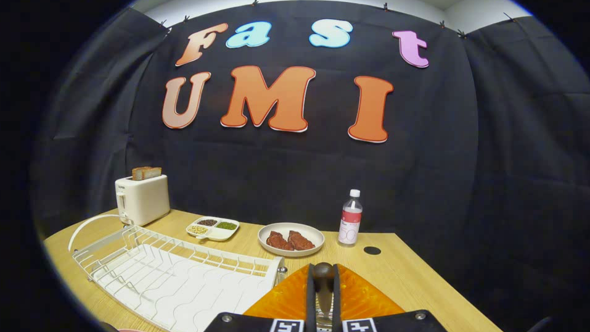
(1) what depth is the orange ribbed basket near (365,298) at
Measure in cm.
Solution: The orange ribbed basket near (365,298) sits about 7.6cm away.
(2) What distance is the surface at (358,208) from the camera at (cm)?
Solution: About 52.5cm from the camera.
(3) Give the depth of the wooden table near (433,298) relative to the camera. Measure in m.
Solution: Somewhere near 0.235m.
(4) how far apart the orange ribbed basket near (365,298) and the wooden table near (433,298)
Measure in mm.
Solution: I get 351mm.
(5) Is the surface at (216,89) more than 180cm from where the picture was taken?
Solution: No
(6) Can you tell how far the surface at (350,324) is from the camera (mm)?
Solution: Close to 52mm.
